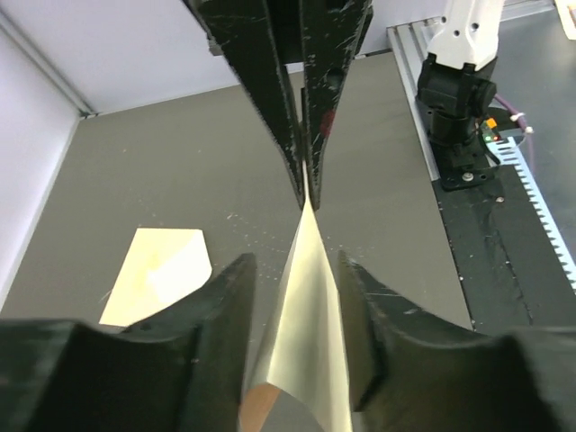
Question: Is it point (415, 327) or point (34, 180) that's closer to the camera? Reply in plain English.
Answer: Point (415, 327) is the nearer one.

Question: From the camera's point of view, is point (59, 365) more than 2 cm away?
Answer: Yes

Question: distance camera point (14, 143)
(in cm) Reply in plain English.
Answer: The camera is 67.5 cm from point (14, 143).

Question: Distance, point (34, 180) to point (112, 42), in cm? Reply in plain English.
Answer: approx 32.5 cm

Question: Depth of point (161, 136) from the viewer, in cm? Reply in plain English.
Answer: Depth: 71.0 cm.

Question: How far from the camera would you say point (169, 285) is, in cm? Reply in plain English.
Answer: Roughly 52.1 cm from the viewpoint.

